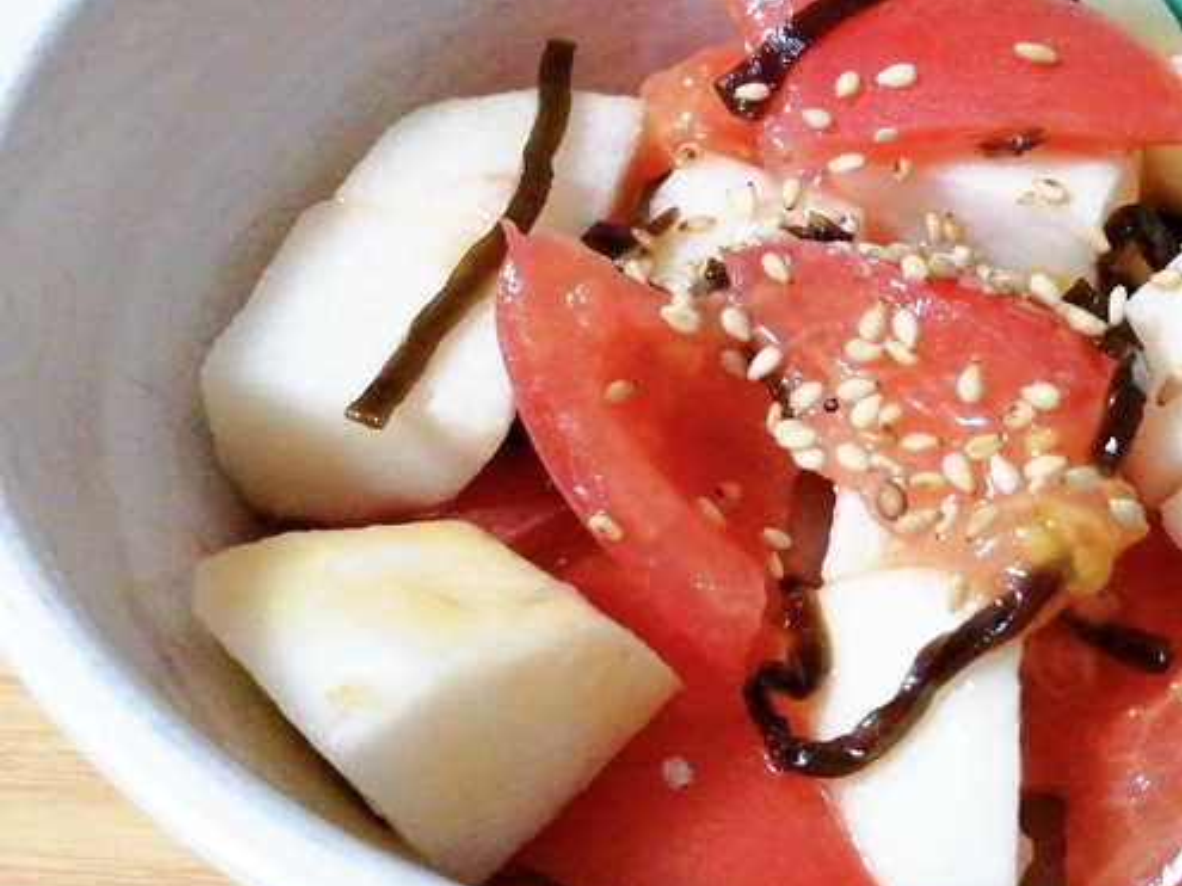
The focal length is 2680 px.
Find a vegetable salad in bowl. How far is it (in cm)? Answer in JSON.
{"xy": [863, 454], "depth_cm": 20.3}
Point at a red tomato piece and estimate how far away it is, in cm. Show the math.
Location: (648, 443)
Edge pixels: (538, 237), (748, 653)
Apparent span = sqrt((748 - 538)^2 + (653 - 237)^2) = 466 px
Actual span: about 3.5 cm
Depth = focal length * actual span / apparent span = 2680 * 3.5 / 466 = 20.1 cm
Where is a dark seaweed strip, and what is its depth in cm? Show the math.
Location: (478, 251)
Edge pixels: (378, 423), (574, 46)
Apparent span = sqrt((574 - 378)^2 + (423 - 46)^2) = 425 px
Actual span: about 3.4 cm
Depth = focal length * actual span / apparent span = 2680 * 3.4 / 425 = 21.4 cm
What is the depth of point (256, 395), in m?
0.21
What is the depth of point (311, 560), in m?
0.20
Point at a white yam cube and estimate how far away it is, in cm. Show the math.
Location: (433, 674)
Edge pixels: (199, 564), (610, 755)
Apparent span = sqrt((610 - 199)^2 + (755 - 564)^2) = 453 px
Actual span: about 3.2 cm
Depth = focal length * actual span / apparent span = 2680 * 3.2 / 453 = 18.9 cm
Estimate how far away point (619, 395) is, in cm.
20.3
